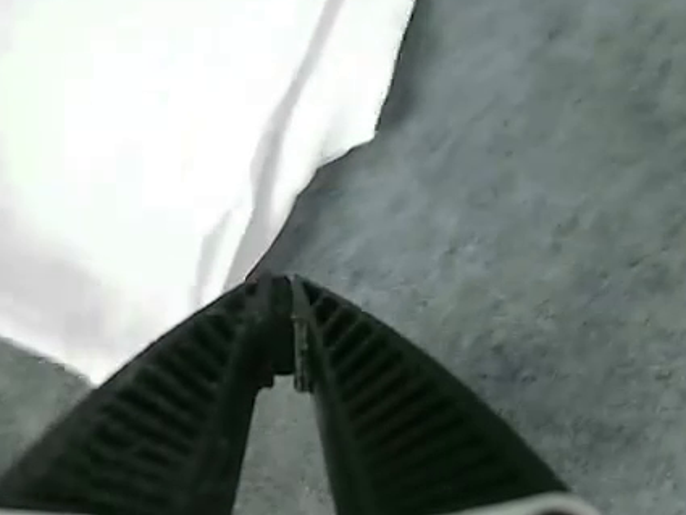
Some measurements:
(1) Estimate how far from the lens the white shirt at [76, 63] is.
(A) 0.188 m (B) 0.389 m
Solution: A
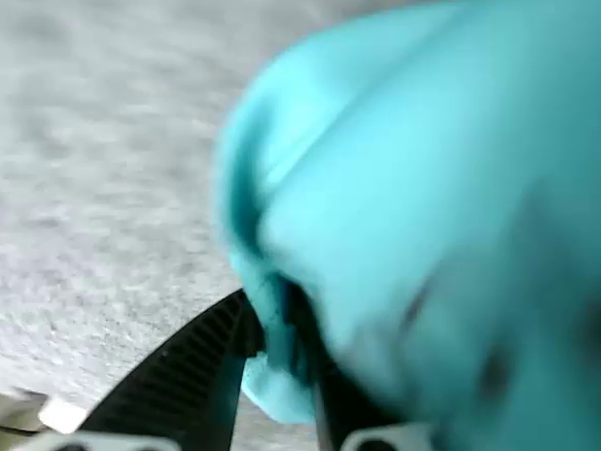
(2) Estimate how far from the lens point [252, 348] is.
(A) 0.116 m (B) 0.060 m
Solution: A
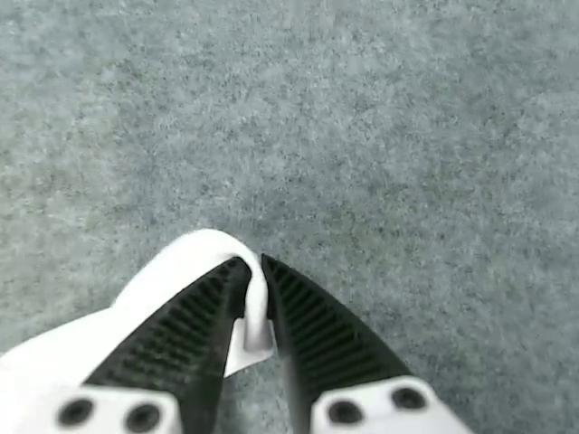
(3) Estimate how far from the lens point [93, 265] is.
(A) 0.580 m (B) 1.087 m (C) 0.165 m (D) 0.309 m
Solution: C
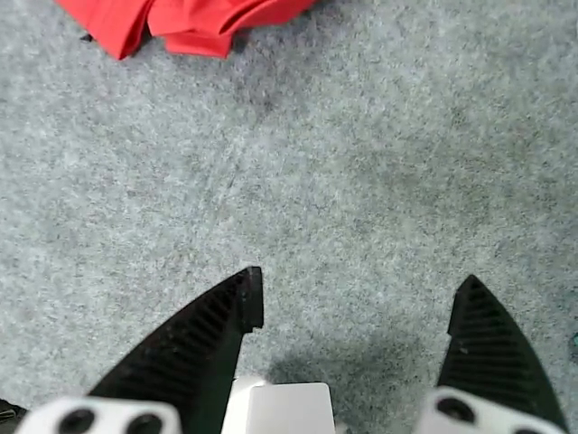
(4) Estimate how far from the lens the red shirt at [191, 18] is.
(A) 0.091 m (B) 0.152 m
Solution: B
